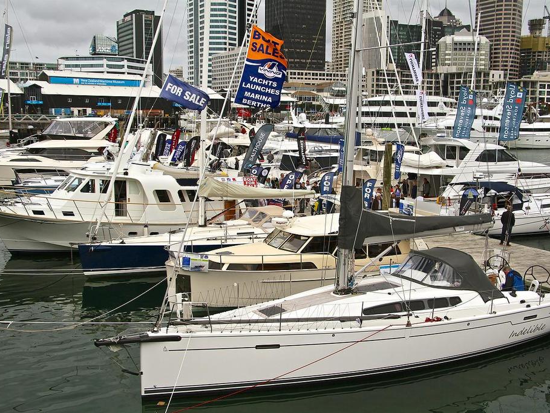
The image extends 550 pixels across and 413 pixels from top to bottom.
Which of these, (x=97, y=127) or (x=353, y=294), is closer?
(x=353, y=294)

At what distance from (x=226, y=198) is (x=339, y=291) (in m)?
7.83

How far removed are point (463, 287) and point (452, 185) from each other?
1610 cm

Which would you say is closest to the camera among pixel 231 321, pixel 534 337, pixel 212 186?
pixel 231 321

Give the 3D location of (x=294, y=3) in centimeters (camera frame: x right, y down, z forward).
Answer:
(159, -1611, 4357)

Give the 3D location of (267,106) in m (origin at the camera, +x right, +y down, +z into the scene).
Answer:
(-0.22, -2.81, 15.41)

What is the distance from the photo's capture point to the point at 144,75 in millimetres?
17438

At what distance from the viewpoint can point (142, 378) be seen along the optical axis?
9732 millimetres

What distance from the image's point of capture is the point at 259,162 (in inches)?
1249

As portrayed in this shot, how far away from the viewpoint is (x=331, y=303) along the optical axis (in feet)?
37.0

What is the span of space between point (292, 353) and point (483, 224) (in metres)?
6.18

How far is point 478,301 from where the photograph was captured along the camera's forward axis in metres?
11.7

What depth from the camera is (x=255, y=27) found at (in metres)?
15.1

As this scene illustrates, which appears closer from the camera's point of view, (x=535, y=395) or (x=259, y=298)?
(x=535, y=395)

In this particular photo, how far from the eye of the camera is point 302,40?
5590 centimetres

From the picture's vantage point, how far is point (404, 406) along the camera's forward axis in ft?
34.1

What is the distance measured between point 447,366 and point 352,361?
2.42 m

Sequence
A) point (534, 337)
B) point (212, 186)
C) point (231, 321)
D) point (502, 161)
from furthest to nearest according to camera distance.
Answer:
point (502, 161), point (212, 186), point (534, 337), point (231, 321)

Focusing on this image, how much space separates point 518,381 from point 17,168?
34093 mm

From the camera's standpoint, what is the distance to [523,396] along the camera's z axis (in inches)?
427

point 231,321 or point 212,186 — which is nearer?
point 231,321

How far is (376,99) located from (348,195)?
196ft

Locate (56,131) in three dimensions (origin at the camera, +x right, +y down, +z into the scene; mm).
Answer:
(-17174, -5878, 43415)
